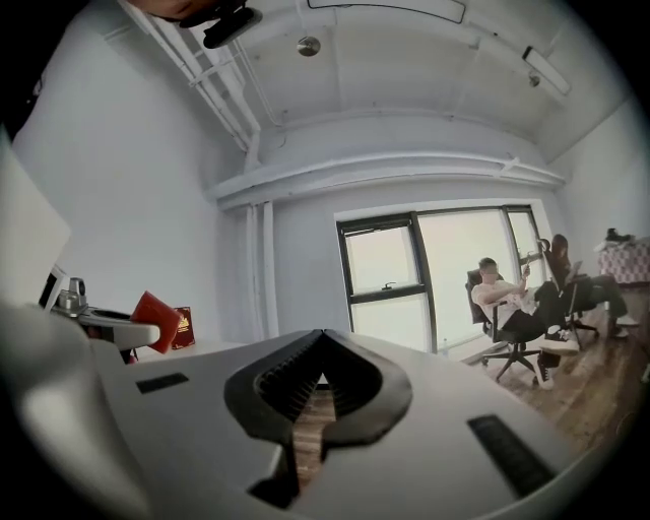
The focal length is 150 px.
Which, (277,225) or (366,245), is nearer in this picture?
(277,225)

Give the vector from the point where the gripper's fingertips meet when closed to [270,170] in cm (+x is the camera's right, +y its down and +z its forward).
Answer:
(-45.3, -74.4, 98.1)

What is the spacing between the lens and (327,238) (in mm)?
1491

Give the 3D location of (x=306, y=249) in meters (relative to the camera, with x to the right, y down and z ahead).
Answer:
(-0.218, -0.071, 1.498)

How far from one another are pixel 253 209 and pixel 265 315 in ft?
3.402

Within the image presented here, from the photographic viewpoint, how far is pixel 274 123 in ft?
4.897

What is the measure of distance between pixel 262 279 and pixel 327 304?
641mm

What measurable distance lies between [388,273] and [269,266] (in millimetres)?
1270

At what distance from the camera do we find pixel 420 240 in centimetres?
161.6

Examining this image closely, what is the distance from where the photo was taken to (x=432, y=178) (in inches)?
55.72

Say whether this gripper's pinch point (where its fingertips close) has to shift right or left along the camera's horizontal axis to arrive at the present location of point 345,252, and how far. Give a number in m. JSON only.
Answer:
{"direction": "right", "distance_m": 0.209}

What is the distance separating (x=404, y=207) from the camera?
155.2cm

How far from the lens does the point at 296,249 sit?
150.9 cm

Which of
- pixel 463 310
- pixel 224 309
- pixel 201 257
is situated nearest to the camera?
pixel 201 257

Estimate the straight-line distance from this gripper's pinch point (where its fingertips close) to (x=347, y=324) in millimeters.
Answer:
1364

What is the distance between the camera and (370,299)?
5.263ft

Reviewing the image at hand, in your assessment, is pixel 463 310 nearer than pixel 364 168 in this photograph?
No

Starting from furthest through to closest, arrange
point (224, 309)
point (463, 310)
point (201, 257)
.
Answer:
point (463, 310)
point (224, 309)
point (201, 257)

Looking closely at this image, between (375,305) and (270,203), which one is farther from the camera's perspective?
(375,305)

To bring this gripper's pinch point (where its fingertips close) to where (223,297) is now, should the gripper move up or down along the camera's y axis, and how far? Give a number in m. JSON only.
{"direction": "down", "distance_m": 0.341}

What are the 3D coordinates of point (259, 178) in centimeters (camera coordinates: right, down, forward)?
(-56.5, -64.4, 111.7)

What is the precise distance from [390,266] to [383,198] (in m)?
0.761

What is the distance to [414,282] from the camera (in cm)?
162.1

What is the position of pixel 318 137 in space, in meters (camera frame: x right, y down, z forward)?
(-0.115, -1.395, 1.530)

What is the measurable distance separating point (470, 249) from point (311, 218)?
6.573ft

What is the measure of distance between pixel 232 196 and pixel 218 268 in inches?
28.63

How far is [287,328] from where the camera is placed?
4.559 feet
